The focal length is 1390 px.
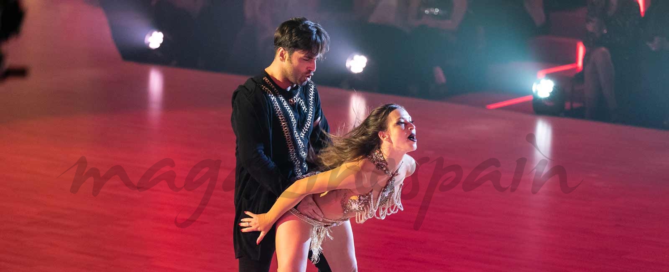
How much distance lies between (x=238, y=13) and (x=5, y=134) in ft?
31.5

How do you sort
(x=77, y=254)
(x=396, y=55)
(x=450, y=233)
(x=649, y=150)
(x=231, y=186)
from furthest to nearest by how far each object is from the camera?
(x=396, y=55), (x=649, y=150), (x=231, y=186), (x=450, y=233), (x=77, y=254)

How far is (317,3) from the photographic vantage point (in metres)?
20.9

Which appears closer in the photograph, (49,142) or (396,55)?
(49,142)

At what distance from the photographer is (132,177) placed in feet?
32.8

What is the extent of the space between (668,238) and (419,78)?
11.4 metres

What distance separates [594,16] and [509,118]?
1.71m

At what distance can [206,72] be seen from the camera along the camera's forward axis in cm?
2211

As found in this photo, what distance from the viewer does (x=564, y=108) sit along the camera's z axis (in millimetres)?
17812

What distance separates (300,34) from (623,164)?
8740 mm

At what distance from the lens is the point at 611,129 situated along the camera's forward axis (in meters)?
16.5

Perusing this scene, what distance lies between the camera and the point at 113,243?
7461 mm

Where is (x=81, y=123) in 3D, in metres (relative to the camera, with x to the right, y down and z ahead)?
(-2.46, -0.12, 13.48)

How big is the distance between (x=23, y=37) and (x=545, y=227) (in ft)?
57.6

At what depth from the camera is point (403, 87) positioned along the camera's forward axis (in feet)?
65.8

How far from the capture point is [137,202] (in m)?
8.90

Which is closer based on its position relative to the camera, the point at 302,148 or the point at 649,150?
the point at 302,148

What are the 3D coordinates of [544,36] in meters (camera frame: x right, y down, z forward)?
(2.88, -1.36, 19.03)

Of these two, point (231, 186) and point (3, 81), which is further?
point (231, 186)

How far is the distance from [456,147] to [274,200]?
8659 millimetres

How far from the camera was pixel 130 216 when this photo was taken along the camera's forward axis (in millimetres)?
8344

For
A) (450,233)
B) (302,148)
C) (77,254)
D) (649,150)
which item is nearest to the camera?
(302,148)

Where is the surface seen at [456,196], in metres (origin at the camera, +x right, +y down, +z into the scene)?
(0.89, 0.44, 10.16)
